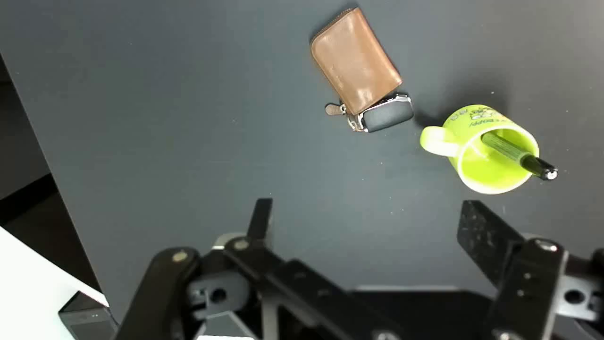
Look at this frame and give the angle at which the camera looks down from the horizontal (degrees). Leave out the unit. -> 64
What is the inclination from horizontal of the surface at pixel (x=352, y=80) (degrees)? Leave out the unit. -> 5
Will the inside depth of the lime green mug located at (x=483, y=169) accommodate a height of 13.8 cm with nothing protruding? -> no
